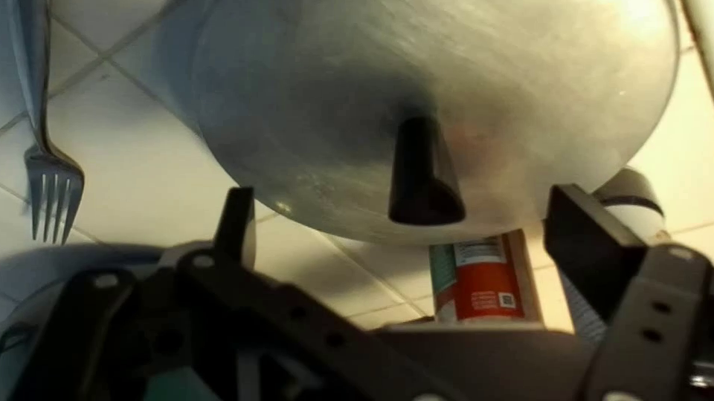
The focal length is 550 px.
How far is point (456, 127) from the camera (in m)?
0.174
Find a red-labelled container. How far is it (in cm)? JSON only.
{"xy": [487, 287], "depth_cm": 23.1}
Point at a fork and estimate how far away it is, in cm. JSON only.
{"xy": [39, 89], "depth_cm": 20.6}
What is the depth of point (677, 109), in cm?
20.6
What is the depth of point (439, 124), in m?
0.174
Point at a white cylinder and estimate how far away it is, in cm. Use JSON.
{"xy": [634, 211], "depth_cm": 21.3}
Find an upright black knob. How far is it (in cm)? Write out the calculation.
Position in the image: (426, 177)
Opposite edges: (427, 116), (427, 226)
Size in pixels = 226 - 116 = 110 px
True size: about 3.4 cm
Depth = focal length * true size / size in pixels = 550 * 3.4 / 110 = 17.0 cm
